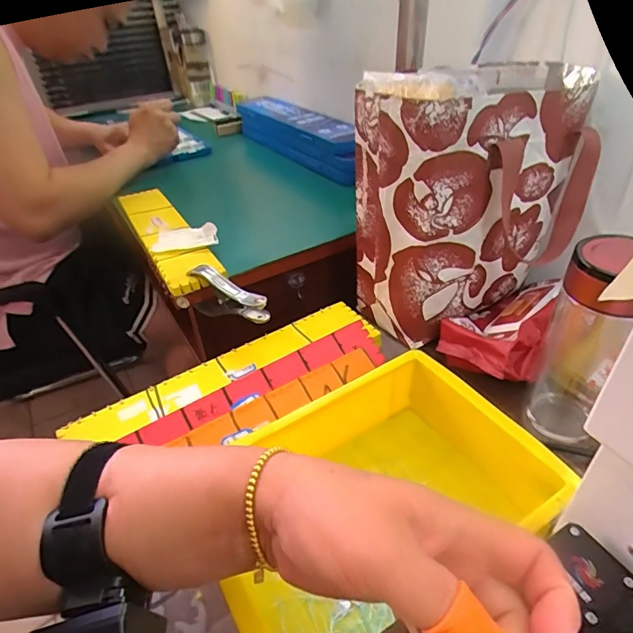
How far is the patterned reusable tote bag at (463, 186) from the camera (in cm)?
49.9
